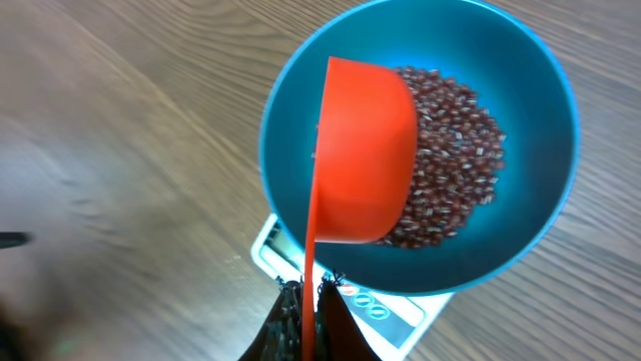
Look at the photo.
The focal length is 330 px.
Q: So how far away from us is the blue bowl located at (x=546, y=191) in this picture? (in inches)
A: 6.4 inches
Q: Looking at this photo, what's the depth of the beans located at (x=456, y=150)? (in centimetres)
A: 21.4 centimetres
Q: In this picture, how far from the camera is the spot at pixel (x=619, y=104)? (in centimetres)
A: 22.9 centimetres
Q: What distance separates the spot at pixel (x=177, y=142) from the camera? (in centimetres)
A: 35.4 centimetres
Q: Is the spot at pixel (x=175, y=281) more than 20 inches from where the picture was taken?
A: no
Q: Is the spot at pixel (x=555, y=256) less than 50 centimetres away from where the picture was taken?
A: yes
